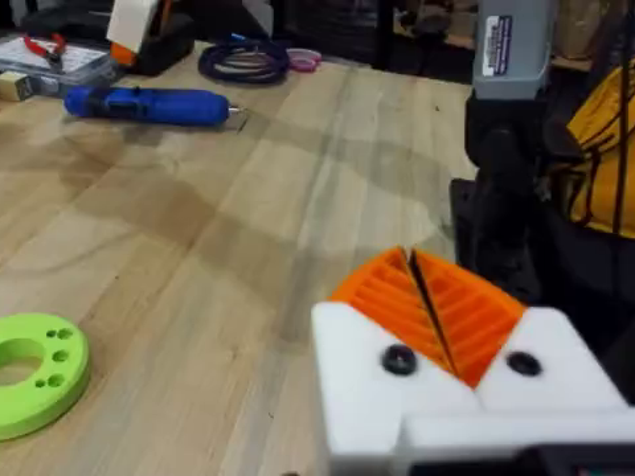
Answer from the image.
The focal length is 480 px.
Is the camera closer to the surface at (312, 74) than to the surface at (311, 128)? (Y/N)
N
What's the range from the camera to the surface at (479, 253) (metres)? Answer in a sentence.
In this image, the depth of the surface at (479, 253) is roughly 0.455m.
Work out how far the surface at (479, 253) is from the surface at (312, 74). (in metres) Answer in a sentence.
In the real scene, the surface at (479, 253) and the surface at (312, 74) are separated by 0.526m, point to point.
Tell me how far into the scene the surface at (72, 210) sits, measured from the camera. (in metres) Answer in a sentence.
The surface at (72, 210) sits 0.456m from the camera.
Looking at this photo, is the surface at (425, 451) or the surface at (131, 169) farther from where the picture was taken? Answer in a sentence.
Between the surface at (425, 451) and the surface at (131, 169), the more distant from the lens is the surface at (131, 169).
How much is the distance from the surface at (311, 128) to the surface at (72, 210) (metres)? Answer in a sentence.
In the real scene, the surface at (311, 128) and the surface at (72, 210) are separated by 0.338m, point to point.
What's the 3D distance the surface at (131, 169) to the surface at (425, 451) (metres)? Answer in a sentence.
A straight line from the surface at (131, 169) to the surface at (425, 451) would be 0.496m long.
